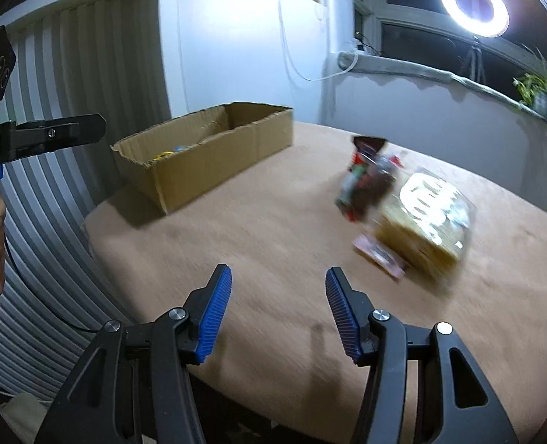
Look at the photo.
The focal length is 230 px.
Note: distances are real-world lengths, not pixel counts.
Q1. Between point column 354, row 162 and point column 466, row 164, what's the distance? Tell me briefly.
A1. roughly 0.699 m

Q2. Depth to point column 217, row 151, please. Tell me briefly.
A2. I'd say 0.242 m.

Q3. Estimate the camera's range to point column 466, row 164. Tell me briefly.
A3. It's about 0.563 m away.

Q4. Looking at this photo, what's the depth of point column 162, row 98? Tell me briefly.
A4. It's about 0.324 m away.

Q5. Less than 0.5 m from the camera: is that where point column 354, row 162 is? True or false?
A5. true

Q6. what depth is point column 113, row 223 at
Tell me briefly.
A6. Roughly 0.223 m from the viewpoint.

